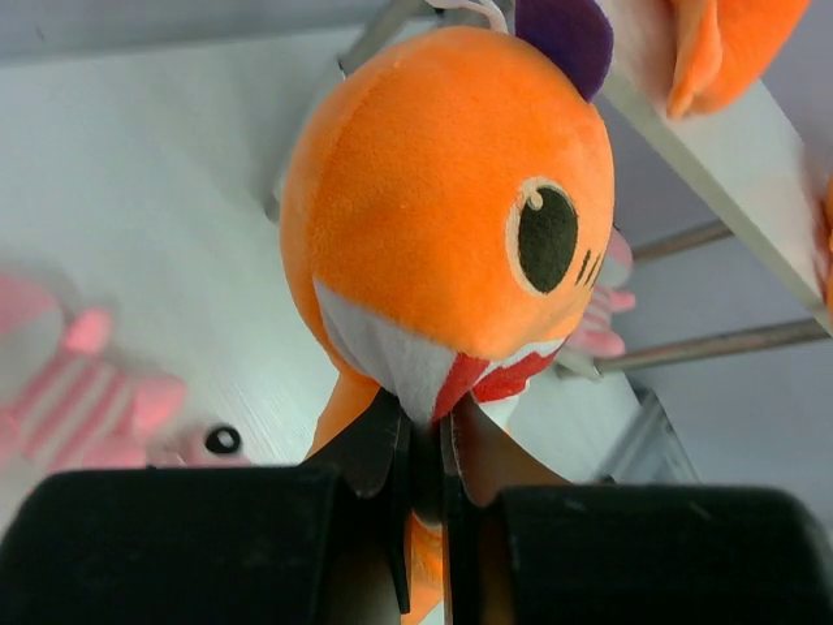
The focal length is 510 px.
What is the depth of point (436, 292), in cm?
9.9
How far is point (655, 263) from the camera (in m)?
0.77
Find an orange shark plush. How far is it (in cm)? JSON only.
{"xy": [447, 207], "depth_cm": 9.8}
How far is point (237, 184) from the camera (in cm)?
50.0
